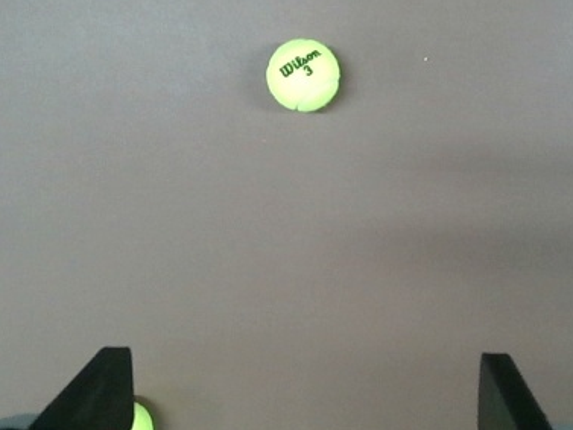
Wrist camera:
What's the camera depth reading for the point at (99, 166), in millimeters? Return JSON. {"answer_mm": 629}
So which is further, the point at (479, 75) or the point at (101, 318)? Return JSON. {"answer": "point at (101, 318)"}
What distance is there between the point at (99, 166) and the point at (479, 75), in millimeters? Return JSON. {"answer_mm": 402}
What distance separates the point at (17, 218) from the camera, in millimeters? Return JSON. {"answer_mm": 649}
Estimate, in the real 3D scene, the distance from the point at (195, 263) to the point at (101, 318). Report lengths in millimeters. Return JSON. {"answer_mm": 121}
Estimate the camera's range to the point at (3, 418). Report lengths in millimeters. Return JSON. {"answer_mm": 702}
The point at (471, 230) — depth, in millimeters? Return JSON. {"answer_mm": 608}
